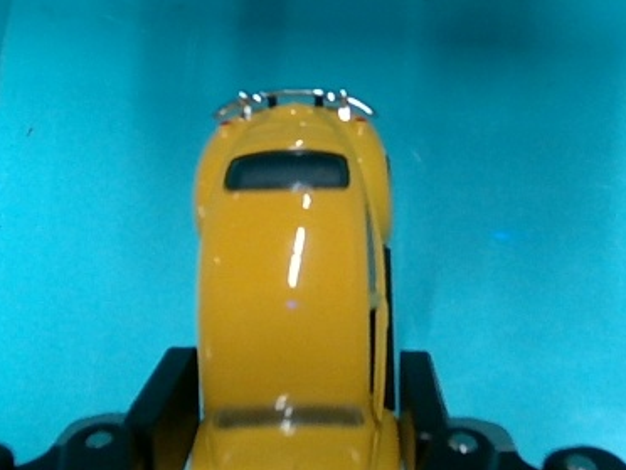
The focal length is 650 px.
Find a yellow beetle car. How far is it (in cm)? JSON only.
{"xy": [297, 465], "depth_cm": 12.7}
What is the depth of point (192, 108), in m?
0.22
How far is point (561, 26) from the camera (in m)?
0.20
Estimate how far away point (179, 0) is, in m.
0.22
